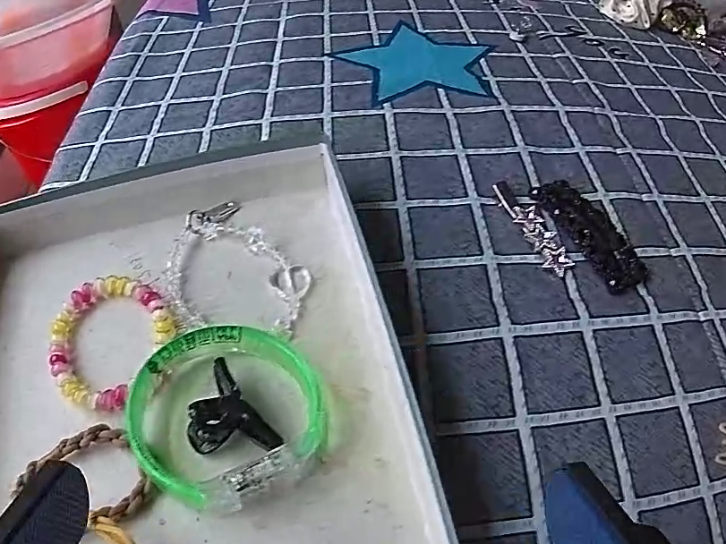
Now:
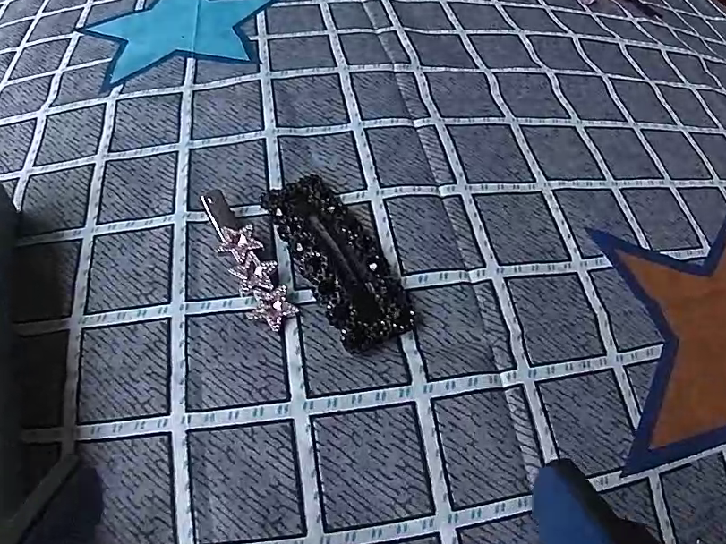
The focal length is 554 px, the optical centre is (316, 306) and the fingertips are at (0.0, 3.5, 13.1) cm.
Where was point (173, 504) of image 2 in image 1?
[510, 385]
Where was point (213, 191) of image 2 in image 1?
[497, 184]
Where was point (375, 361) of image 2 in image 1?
[626, 298]
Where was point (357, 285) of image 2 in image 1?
[608, 251]
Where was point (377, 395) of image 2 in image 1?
[631, 318]
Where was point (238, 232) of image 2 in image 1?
[526, 211]
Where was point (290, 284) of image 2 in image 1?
[564, 248]
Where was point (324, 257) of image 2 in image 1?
[587, 231]
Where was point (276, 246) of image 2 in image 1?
[547, 224]
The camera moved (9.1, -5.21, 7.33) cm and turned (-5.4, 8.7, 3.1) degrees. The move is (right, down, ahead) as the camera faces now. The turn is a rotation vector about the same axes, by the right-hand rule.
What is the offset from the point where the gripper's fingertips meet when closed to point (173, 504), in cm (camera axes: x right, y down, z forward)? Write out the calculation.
Match in image 1: (510, 385)
Lens distortion: too large to triangulate
Depth by eye ≈ 15.7 cm
Right of the camera ≈ -4.4 cm
Down from the camera ≈ 6.0 cm
Offset = (right, down, depth) - fingertips = (-4.4, 6.0, 15.7) - (0.0, 3.5, 13.1) = (-4.4, 2.5, 2.6) cm
Would closing now pinch that exact spot? no
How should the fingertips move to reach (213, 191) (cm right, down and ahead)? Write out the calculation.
Match in image 1: (497, 184)
Lens distortion: too large to triangulate
Depth by eye ≈ 20.7 cm
Right of the camera ≈ -4.0 cm
Down from the camera ≈ -4.4 cm
Offset = (right, down, depth) - fingertips = (-4.0, -4.4, 20.7) - (0.0, 3.5, 13.1) = (-4.0, -7.9, 7.6) cm
Would closing now pinch that exact spot? no
